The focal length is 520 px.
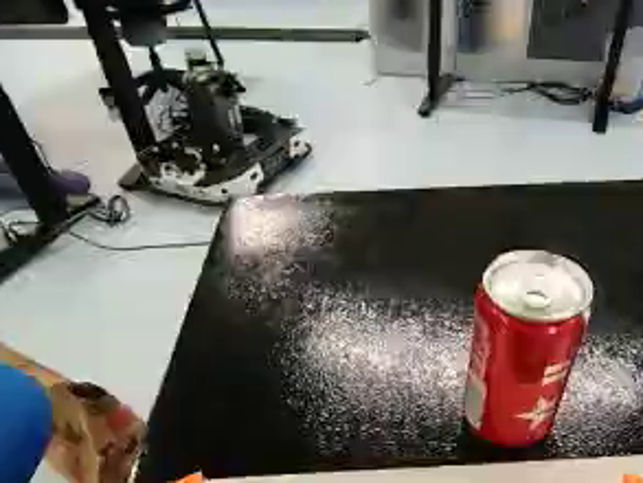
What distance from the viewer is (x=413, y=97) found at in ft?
10.449

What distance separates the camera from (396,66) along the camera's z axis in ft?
11.399

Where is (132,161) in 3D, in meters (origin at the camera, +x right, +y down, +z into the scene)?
(-0.859, -0.338, 2.782)

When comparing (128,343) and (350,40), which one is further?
(350,40)

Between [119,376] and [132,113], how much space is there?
1.257 metres

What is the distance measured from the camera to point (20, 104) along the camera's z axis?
141.74 inches

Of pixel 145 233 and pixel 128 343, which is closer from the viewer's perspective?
pixel 128 343

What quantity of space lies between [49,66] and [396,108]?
8.165 feet

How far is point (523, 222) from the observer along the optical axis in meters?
0.488

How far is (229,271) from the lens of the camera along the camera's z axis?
1.566 feet

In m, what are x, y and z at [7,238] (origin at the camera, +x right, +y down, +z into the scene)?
(-1.079, 0.014, 2.076)

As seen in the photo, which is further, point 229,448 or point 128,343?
point 128,343

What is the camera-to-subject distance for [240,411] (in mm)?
344

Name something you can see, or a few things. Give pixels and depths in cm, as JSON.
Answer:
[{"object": "red can", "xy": [519, 372], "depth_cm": 24.5}]

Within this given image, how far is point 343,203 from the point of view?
0.552 m

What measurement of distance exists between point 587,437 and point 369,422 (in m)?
0.136

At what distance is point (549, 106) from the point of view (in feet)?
9.594

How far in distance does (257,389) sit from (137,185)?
229.4 cm
